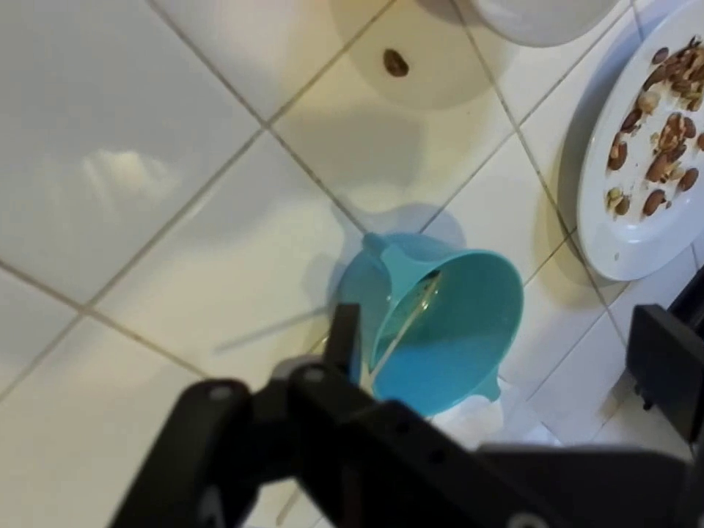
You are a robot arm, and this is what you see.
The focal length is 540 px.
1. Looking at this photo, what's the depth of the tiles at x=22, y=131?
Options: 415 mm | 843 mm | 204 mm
204 mm
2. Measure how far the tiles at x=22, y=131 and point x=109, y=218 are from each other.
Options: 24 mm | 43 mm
43 mm
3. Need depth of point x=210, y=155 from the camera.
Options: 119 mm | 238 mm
238 mm
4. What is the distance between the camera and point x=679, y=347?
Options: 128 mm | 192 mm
128 mm
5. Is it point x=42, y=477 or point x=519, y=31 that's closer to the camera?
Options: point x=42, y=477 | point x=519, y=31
point x=519, y=31
